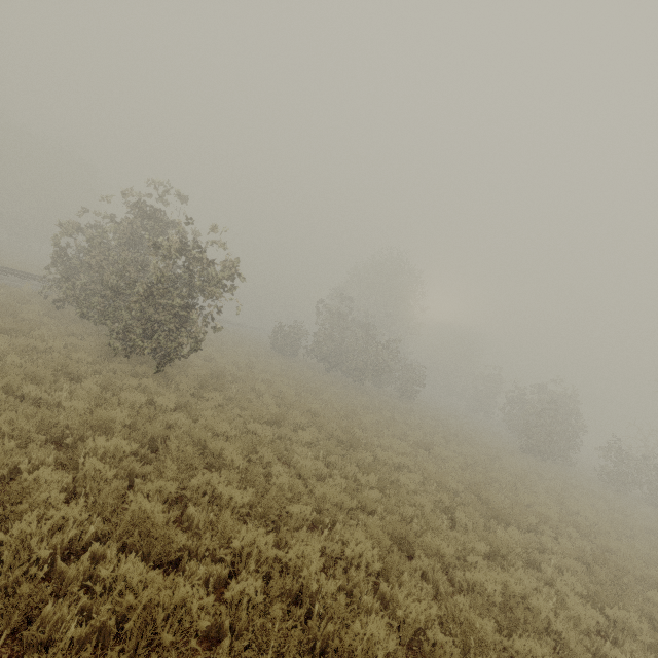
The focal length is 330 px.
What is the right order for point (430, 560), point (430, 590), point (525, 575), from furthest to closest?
point (525, 575), point (430, 560), point (430, 590)

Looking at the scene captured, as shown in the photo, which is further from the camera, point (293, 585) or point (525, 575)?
point (525, 575)

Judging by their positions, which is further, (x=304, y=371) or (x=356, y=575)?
(x=304, y=371)

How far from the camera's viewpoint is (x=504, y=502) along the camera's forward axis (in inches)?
454

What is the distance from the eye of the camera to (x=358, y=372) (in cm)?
2823

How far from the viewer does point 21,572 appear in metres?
3.42

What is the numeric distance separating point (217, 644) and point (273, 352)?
29175 millimetres

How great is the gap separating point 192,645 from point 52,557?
6.42ft

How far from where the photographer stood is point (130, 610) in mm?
3439

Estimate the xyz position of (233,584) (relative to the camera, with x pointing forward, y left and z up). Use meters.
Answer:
(4.00, 1.16, -3.11)

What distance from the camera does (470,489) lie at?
37.2ft

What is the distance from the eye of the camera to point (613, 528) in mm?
13438

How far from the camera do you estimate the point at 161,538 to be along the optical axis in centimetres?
416

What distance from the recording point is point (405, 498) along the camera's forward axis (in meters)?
8.73

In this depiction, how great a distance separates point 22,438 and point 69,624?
12.3 ft

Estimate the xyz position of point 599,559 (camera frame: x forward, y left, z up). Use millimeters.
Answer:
(8586, -7070, -6024)

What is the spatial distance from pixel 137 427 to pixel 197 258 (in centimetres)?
580

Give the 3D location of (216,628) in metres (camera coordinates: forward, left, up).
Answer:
(3.75, 1.28, -3.42)

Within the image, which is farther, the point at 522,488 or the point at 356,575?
the point at 522,488

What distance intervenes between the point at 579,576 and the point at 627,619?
3.06 ft

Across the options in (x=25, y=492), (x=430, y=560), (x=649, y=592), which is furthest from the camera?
(x=649, y=592)

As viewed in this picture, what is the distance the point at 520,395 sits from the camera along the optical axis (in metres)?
31.1
